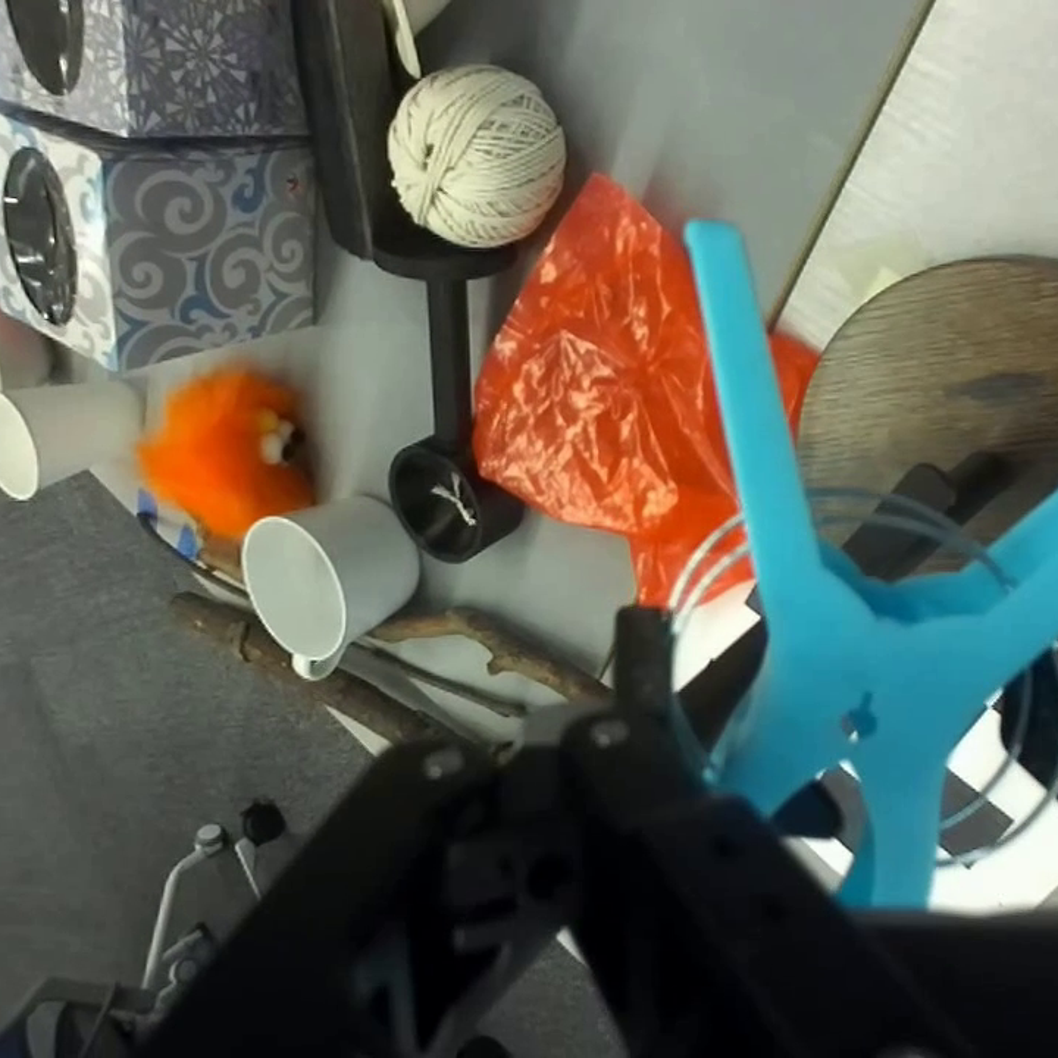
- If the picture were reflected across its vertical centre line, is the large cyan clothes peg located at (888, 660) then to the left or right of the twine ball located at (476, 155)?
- left
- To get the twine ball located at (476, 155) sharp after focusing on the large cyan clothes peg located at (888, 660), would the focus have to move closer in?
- no
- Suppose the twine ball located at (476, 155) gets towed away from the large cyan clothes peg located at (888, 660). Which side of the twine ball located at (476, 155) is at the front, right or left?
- left
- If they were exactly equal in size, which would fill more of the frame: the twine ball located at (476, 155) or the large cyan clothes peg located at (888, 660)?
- the large cyan clothes peg
